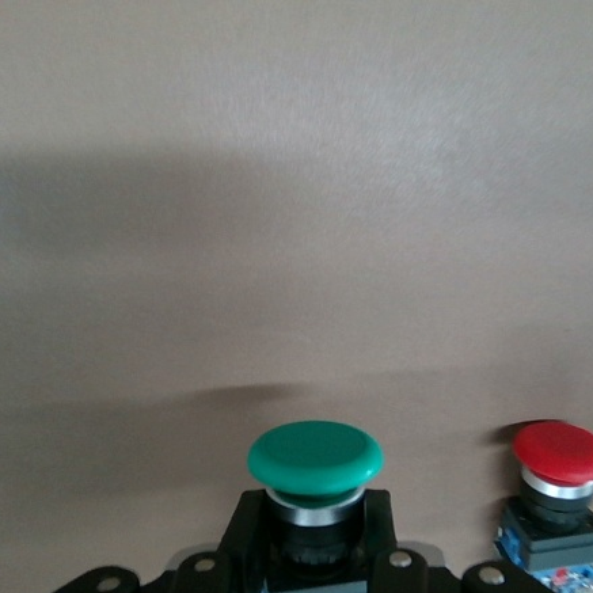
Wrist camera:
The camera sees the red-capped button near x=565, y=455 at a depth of 21 cm.
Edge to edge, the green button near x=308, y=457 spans 4 cm.
